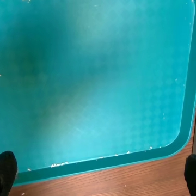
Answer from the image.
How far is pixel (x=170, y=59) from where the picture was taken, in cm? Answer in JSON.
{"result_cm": 27.1}
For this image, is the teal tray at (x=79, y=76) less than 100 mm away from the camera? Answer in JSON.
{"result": false}
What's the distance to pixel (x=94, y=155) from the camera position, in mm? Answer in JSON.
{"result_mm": 327}
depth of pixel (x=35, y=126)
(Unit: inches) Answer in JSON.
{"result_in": 11.2}
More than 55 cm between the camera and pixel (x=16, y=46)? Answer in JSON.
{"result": false}
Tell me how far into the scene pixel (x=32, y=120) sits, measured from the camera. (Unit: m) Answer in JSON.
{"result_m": 0.279}
